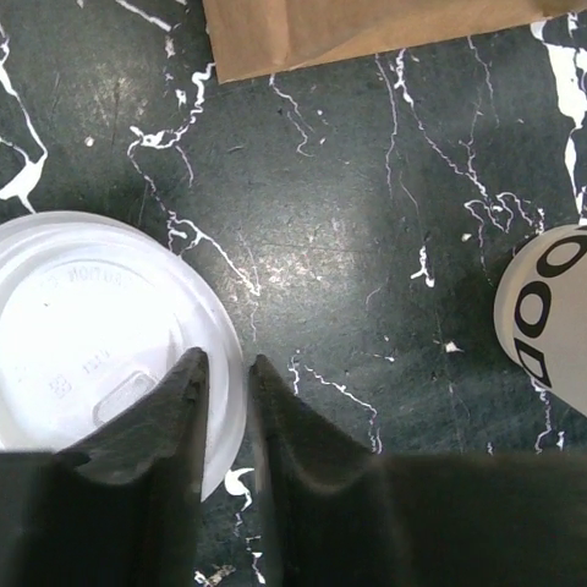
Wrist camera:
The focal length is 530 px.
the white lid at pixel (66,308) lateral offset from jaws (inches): 2 left
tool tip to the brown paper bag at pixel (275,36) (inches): 3
